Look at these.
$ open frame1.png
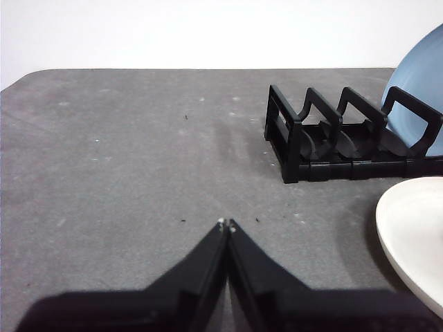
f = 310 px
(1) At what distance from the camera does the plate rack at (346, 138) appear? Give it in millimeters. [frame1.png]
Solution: 406
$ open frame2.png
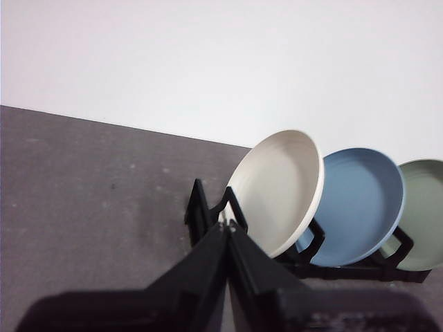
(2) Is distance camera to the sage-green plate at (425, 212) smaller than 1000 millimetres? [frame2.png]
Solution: yes
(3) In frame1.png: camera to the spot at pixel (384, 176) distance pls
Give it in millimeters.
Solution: 379
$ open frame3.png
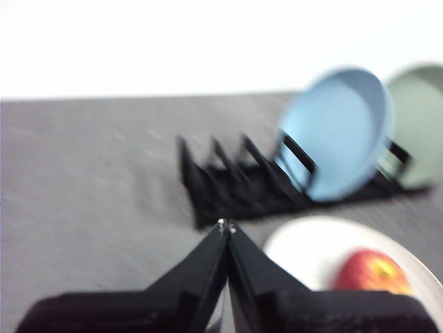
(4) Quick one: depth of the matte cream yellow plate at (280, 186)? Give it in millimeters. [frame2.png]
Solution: 465
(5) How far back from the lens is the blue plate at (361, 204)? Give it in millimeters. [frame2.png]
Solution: 478
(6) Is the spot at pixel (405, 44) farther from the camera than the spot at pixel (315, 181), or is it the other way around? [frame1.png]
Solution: spot at pixel (405, 44)
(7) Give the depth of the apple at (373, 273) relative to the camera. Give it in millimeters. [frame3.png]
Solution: 306
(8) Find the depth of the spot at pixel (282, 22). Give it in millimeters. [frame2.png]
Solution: 737
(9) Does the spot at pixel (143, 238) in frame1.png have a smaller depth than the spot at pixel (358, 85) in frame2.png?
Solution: yes
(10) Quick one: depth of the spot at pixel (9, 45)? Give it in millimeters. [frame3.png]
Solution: 641
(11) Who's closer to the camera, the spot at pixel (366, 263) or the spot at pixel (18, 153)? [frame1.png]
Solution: spot at pixel (366, 263)
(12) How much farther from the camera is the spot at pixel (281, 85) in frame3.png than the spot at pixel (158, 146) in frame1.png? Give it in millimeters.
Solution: 452
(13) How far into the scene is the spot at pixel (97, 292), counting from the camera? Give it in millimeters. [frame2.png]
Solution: 58
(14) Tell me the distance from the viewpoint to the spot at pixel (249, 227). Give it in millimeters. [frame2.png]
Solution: 474
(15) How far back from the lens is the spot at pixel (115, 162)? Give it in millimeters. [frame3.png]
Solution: 535
